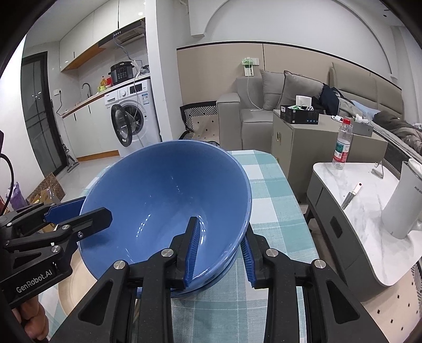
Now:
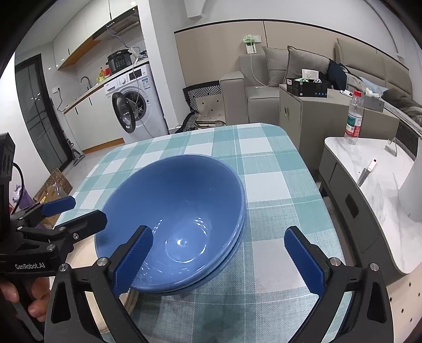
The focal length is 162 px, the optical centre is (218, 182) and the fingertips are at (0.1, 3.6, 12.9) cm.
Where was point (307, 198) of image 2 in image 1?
[292, 222]
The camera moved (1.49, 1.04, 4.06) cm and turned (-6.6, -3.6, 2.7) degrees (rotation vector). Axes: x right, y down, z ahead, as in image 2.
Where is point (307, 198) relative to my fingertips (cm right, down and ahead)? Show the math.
Match in image 1: (292, 222)
Lens distortion: too large to triangulate
Depth by eye ≈ 25.0 cm
Right of the camera ≈ 15.3 cm
Down from the camera ≈ 2.8 cm
From the fingertips = (right, down, depth) − fingertips = (15.3, 2.8, 25.0) − (0.1, 3.6, 12.9) = (15.2, -0.8, 12.1) cm
Would the fingertips close on that exact spot? no
